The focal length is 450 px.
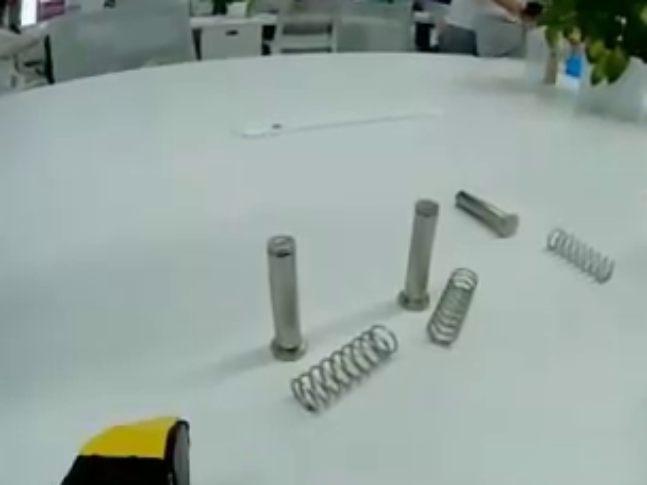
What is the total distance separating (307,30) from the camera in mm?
2791

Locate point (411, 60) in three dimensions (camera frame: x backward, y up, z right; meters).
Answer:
(-1.095, 0.476, 0.215)

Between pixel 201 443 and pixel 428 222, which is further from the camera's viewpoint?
pixel 428 222

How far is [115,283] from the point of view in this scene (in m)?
0.25

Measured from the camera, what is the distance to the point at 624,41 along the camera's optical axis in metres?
0.62

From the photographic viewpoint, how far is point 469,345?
209 mm

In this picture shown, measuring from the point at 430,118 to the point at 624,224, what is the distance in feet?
1.06

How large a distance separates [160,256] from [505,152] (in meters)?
0.38

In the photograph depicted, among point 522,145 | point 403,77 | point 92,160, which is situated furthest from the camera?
point 403,77

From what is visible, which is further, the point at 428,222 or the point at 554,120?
the point at 554,120

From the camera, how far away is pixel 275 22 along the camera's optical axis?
109.03 inches

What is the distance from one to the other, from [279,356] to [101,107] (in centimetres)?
59.9

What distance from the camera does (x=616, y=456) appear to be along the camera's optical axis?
142 mm

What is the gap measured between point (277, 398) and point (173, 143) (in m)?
0.36

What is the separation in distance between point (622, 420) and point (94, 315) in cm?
26.9

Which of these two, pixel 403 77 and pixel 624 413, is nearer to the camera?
pixel 624 413

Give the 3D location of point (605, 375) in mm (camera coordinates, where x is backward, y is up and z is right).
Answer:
(-181, -68, 133)

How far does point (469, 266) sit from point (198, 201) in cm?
21.0

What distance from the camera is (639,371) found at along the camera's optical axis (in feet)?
0.59

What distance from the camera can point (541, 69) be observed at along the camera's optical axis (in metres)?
0.94

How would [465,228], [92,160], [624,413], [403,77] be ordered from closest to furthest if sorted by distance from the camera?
[624,413] → [465,228] → [92,160] → [403,77]

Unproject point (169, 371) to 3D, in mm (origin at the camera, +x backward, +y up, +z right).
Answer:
(-196, -58, -74)

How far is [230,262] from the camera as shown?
0.27 metres
